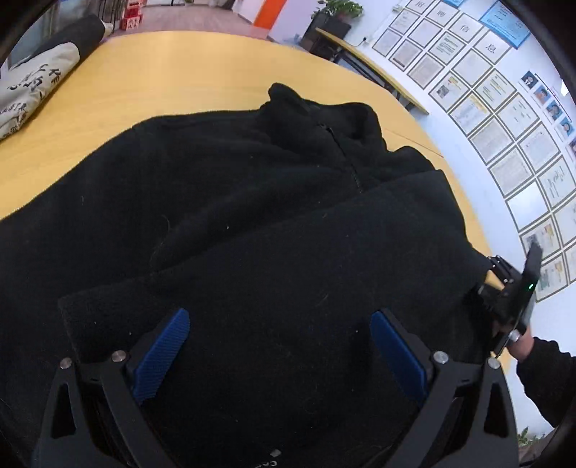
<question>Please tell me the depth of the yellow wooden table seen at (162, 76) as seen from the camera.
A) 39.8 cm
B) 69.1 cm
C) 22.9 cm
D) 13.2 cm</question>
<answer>C</answer>
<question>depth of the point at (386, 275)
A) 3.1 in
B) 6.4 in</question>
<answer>B</answer>
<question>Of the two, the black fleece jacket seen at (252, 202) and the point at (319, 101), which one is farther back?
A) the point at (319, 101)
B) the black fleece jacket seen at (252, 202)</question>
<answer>A</answer>
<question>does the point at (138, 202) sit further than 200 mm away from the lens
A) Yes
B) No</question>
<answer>B</answer>
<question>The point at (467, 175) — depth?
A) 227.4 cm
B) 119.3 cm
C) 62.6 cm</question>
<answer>B</answer>
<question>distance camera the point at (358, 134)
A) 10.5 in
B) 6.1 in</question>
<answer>A</answer>
